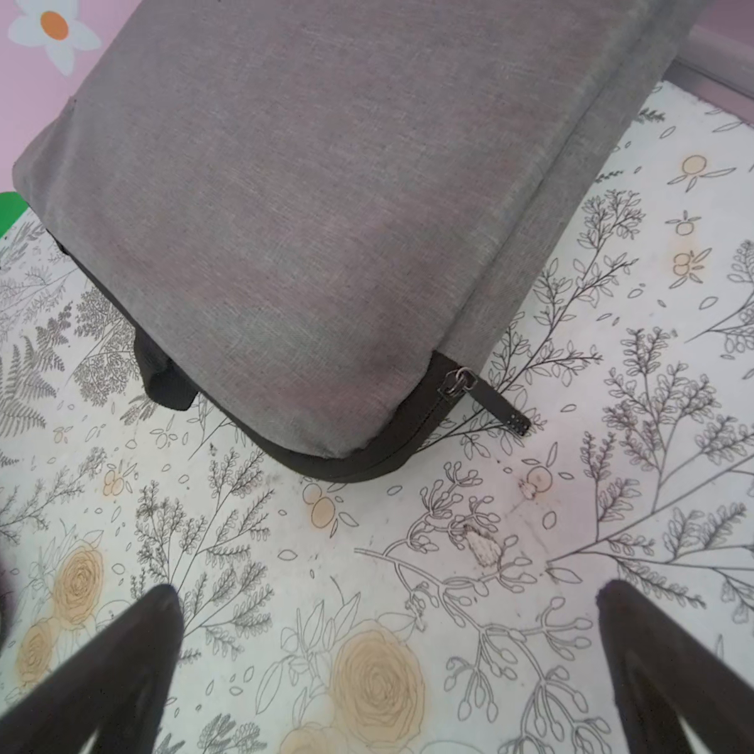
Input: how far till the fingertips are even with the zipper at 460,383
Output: I'd say 3 inches.
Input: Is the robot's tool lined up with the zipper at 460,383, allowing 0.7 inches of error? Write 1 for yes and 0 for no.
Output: 0
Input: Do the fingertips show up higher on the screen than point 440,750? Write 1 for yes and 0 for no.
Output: 1.
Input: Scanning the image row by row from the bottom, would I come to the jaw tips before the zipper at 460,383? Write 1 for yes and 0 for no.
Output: 1.
